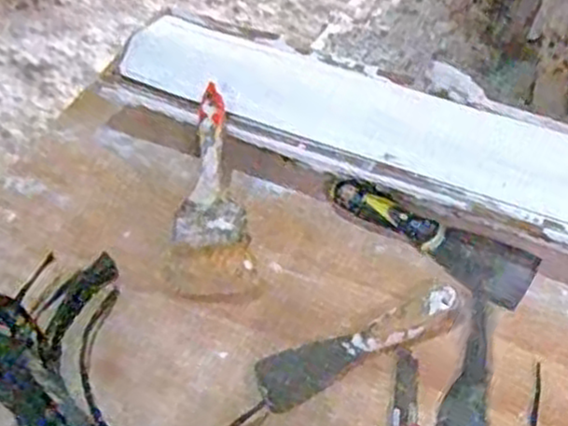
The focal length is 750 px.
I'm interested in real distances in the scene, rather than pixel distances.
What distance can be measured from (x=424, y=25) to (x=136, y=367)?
1.561 m

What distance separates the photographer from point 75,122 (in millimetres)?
776

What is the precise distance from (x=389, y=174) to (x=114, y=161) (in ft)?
0.863

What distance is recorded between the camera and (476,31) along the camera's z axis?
6.190 ft

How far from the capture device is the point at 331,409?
22.38 inches

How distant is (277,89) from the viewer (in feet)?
2.270

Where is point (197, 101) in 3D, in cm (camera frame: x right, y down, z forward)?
(-7.4, -10.0, 71.2)

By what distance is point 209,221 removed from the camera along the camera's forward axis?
2.154 ft

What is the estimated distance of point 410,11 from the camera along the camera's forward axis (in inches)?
79.03

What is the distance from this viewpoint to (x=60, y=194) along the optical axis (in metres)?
0.732

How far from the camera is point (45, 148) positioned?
0.773 meters

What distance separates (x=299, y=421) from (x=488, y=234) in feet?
0.735

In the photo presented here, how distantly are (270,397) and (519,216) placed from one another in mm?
247

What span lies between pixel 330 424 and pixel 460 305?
0.141 metres

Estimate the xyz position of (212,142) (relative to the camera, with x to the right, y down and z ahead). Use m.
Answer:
(-0.059, -0.061, 0.686)

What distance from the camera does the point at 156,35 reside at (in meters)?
0.736

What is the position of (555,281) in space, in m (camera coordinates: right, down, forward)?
(0.230, 0.058, 0.603)

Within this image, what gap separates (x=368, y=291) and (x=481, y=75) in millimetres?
1409
